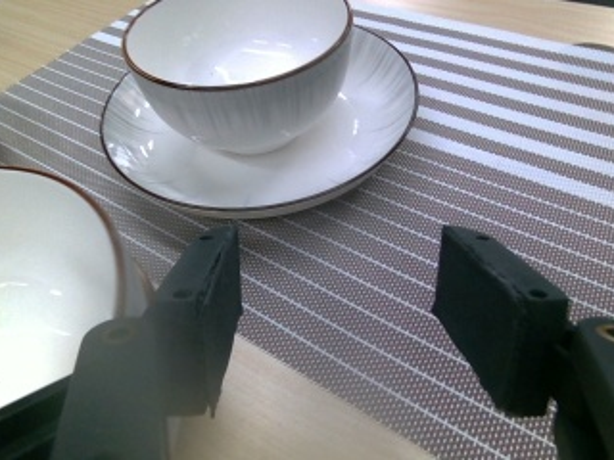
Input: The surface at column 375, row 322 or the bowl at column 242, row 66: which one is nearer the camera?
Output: the surface at column 375, row 322
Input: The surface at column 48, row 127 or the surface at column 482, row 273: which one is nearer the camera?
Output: the surface at column 482, row 273
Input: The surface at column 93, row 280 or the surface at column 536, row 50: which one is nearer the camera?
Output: the surface at column 93, row 280
